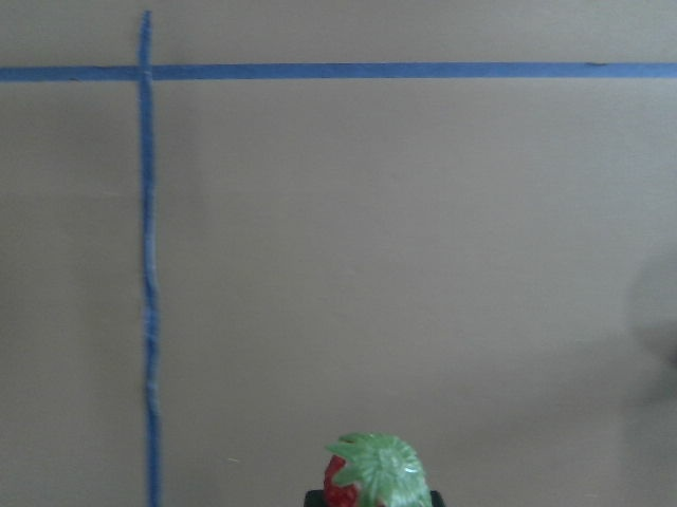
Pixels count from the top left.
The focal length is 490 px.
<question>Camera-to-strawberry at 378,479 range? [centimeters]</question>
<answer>Approximately 15.3 cm.</answer>
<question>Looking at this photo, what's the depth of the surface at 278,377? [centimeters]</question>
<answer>It's about 34.9 cm away.</answer>
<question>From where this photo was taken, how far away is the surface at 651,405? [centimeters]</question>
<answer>Estimated at 35.7 cm.</answer>
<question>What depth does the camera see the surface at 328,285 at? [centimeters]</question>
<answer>34.3 cm from the camera.</answer>
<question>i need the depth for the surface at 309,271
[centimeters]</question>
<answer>I'd say 34.2 cm.</answer>
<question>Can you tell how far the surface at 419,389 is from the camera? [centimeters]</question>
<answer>Depth: 35.3 cm.</answer>
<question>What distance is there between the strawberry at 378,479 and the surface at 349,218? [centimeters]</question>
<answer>approx 20.9 cm</answer>
